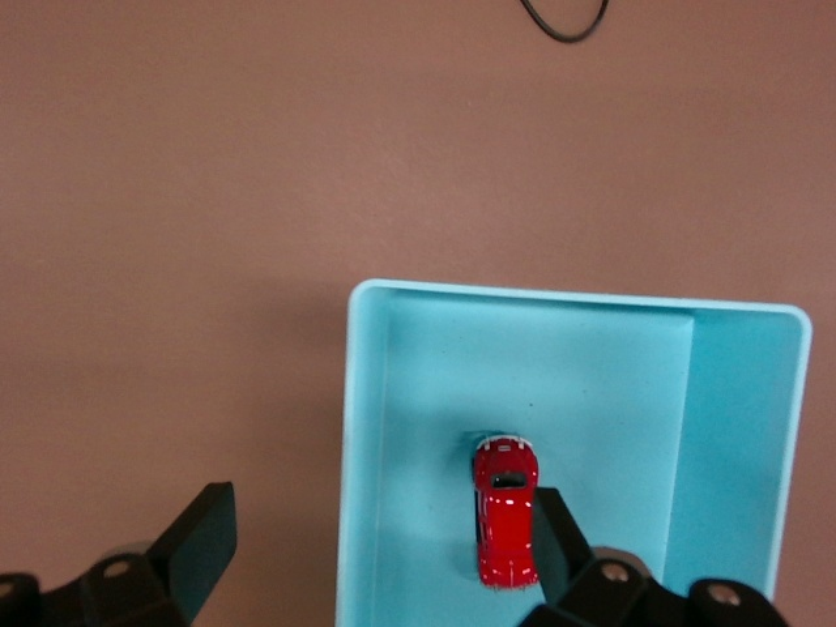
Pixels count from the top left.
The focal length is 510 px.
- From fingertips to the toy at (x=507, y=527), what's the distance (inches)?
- 8 inches.
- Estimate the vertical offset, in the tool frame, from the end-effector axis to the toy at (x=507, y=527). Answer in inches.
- 4 inches down.
